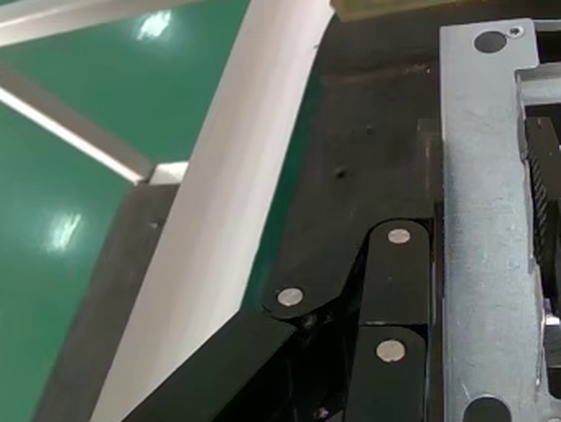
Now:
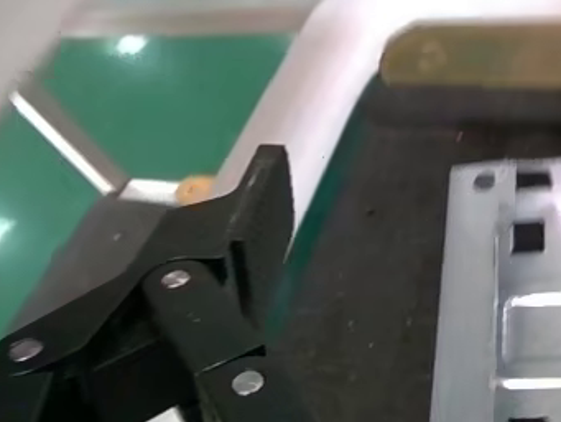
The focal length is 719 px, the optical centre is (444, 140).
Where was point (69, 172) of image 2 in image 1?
[92, 168]
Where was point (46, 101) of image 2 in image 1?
[48, 100]
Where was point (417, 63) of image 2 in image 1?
out of view
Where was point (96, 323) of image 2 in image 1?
on the gripper
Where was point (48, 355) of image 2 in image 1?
on the gripper
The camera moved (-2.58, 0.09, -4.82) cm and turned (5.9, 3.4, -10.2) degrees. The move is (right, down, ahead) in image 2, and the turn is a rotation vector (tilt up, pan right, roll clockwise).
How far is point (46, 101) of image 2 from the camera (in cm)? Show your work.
In image 1: (48, 100)
Lens distortion: small
With the camera's turn undone = (48, 100) rotated by (-5.9, -3.4, 10.2) degrees = (0, 98)
Disparity in x = 0 - 46 = -46 px
Pixels from centre = 0 - 444 = -444 px
Depth = (focal length · move right - pixels from centre · move ahead) / disparity = (719 · (-2.58) - (-444) · (-4.82)) / (-46) = (-1855.02 - 2140.08) / (-46) = -3995.1 / (-46) = 86.8 cm
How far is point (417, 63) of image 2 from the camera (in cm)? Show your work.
In image 1: out of view, so can't triangulate
Depth ≈ 33.8 cm
